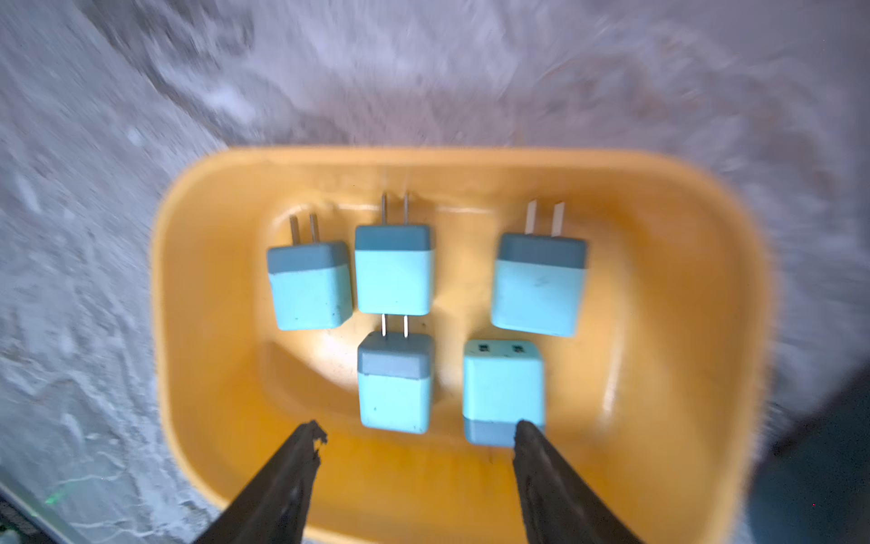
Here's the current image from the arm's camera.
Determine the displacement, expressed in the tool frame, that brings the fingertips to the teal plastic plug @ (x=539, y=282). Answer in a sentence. Move the gripper 5.3 cm to the right, 2.1 cm up and 6.0 cm forward.
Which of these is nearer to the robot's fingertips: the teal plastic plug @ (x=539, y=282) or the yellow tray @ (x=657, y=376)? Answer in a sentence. Between the teal plastic plug @ (x=539, y=282) and the yellow tray @ (x=657, y=376), the end effector is closest to the teal plastic plug.
